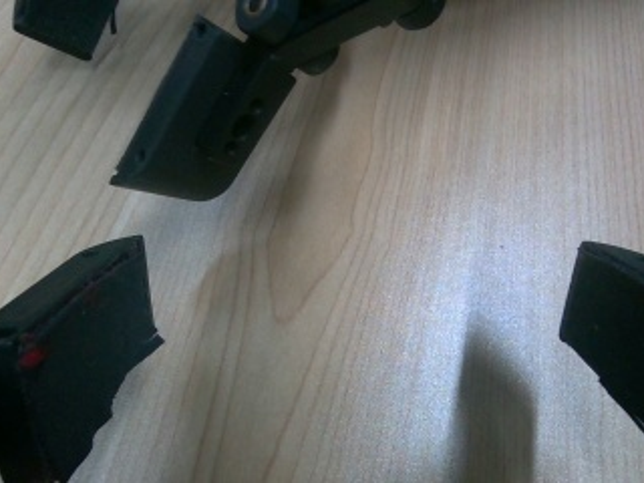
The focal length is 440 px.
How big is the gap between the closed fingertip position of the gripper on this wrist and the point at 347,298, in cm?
0.8

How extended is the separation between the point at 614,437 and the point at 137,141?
12.6 centimetres

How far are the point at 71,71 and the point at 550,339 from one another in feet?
0.572

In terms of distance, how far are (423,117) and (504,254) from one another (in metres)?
0.053

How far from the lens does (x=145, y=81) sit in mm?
150

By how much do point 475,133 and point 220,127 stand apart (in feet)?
0.291

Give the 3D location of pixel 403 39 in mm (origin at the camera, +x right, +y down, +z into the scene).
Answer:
(30, -75, 161)

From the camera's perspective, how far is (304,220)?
0.127 m

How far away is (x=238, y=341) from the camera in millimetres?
111

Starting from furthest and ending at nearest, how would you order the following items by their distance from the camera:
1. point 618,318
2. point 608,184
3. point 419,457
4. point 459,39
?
point 459,39
point 608,184
point 419,457
point 618,318

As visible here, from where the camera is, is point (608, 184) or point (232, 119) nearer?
point (232, 119)

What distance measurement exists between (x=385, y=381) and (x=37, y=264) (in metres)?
0.099

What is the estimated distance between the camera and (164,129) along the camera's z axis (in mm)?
85

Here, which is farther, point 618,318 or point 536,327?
point 536,327

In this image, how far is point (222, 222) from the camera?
0.413 ft

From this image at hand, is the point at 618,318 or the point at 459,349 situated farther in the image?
the point at 459,349

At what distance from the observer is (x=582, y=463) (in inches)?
3.91

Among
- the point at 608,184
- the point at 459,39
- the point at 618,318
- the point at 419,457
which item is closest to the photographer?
the point at 618,318

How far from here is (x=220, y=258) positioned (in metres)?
0.121

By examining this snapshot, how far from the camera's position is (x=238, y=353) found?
109mm

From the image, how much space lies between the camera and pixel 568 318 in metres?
0.091

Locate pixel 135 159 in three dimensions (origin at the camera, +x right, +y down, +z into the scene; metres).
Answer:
(-0.038, -0.017, 0.089)

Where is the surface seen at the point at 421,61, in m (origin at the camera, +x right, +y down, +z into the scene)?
(0.036, -0.065, 0.157)

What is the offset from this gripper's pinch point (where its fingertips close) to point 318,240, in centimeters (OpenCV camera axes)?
(-0.9, -0.8, 1.0)

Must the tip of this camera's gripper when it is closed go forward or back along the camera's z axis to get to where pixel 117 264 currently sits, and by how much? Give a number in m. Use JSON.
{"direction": "back", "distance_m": 0.042}

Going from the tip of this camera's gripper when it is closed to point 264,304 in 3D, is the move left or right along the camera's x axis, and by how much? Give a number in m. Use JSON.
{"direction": "left", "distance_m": 0.023}
